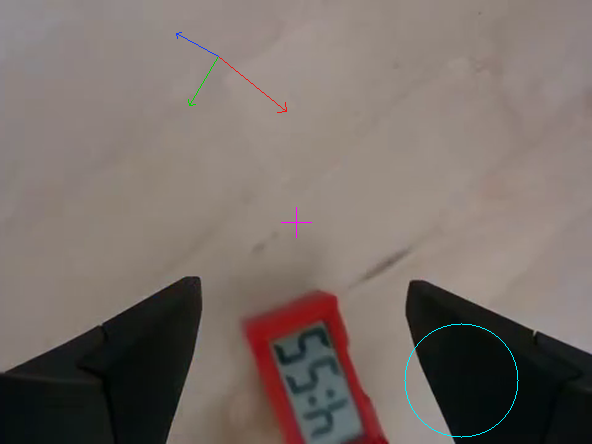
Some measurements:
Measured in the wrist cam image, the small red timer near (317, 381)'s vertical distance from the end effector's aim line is 4.4 cm down.
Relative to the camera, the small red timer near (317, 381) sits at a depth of 14.1 cm.
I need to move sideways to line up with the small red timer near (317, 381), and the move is 0.8 cm right.
